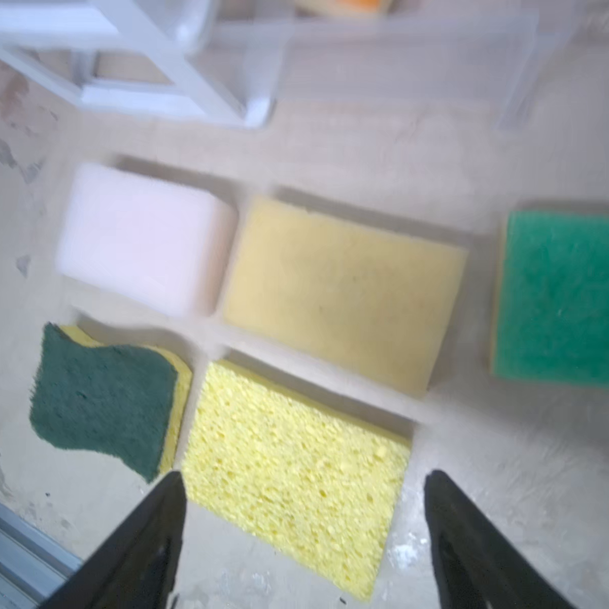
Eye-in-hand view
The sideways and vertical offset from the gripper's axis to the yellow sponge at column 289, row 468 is 10 millimeters to the left and 75 millimeters down.
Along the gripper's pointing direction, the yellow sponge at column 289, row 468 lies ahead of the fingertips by 70 millimeters.
